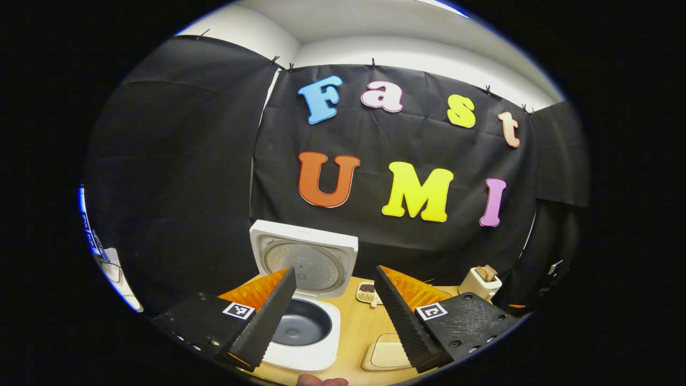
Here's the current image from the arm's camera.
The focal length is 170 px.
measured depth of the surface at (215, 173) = 645 millimetres
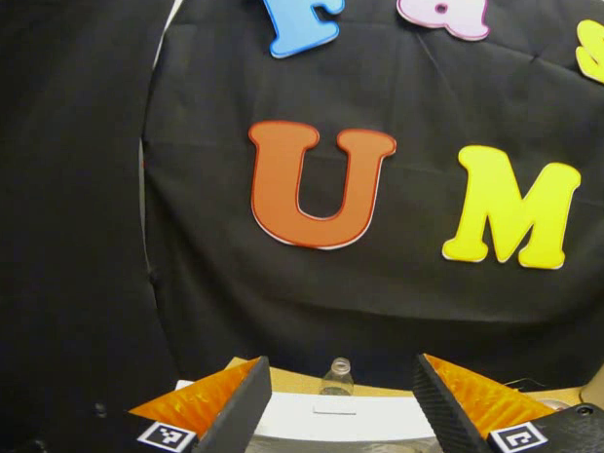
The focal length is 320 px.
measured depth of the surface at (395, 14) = 524 millimetres
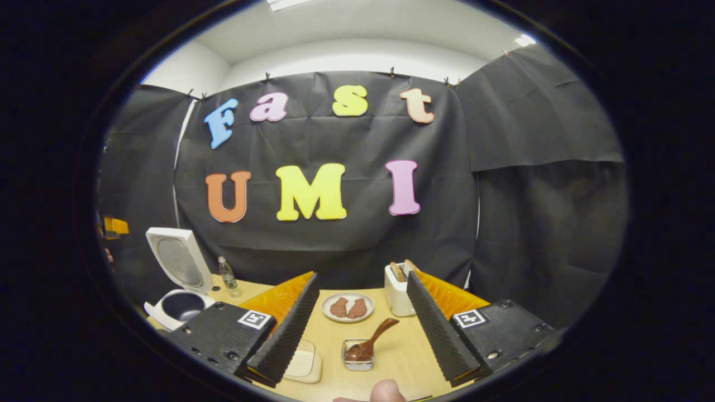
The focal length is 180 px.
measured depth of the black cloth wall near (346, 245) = 880 millimetres
